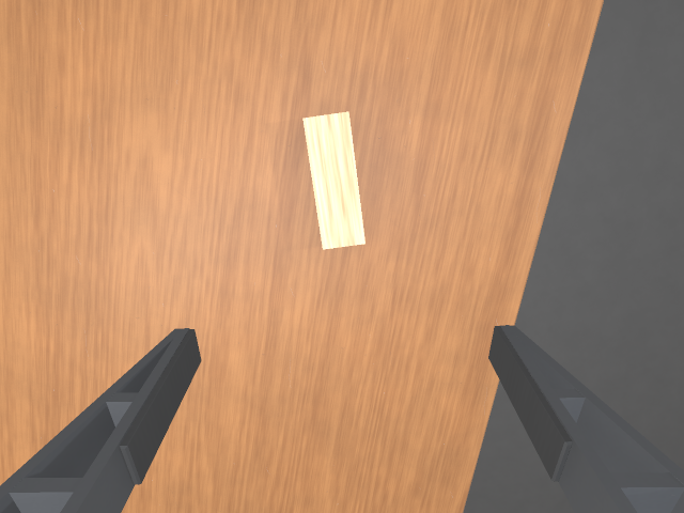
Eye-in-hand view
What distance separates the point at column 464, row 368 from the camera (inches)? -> 13.9 in.
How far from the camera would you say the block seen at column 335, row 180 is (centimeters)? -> 29.8 cm.
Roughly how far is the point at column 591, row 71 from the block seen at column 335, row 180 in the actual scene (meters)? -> 0.972 m.
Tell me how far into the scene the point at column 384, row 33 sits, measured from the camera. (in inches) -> 11.5 in.
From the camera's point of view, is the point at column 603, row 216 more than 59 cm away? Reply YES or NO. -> YES.
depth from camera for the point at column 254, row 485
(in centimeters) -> 38.0 cm.
